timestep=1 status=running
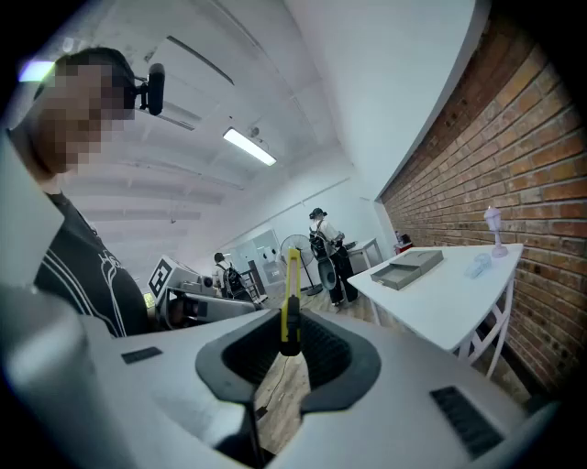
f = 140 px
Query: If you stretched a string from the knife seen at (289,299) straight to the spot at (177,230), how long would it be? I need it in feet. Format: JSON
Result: {"estimate_ft": 18.3}
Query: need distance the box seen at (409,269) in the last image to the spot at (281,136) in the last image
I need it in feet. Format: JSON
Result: {"estimate_ft": 9.4}
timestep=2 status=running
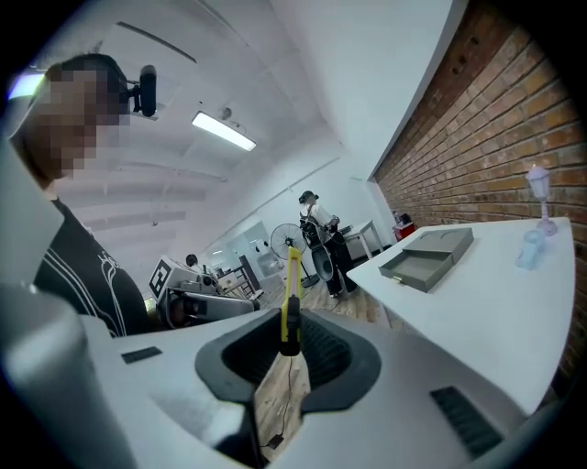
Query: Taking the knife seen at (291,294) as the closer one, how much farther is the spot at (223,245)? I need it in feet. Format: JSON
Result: {"estimate_ft": 12.1}
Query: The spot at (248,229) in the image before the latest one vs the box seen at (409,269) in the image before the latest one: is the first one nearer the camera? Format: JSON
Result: {"estimate": false}
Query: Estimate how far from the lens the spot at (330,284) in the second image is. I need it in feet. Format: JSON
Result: {"estimate_ft": 6.3}
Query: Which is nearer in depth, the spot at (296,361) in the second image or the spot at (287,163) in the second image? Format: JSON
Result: {"estimate": "spot at (296,361) in the second image"}
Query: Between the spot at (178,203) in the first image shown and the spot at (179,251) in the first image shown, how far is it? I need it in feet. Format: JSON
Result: {"estimate_ft": 7.3}
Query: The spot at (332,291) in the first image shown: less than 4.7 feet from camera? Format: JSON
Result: {"estimate": false}
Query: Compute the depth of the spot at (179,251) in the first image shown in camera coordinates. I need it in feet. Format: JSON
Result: {"estimate_ft": 14.1}
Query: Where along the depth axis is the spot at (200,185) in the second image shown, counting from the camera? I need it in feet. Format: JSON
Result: {"estimate_ft": 10.5}
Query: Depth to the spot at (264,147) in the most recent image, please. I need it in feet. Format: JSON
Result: {"estimate_ft": 9.2}
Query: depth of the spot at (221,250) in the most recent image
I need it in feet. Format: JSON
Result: {"estimate_ft": 12.7}
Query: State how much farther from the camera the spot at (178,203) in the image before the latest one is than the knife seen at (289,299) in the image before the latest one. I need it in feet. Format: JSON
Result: {"estimate_ft": 9.7}
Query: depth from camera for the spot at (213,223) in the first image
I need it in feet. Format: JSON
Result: {"estimate_ft": 14.3}
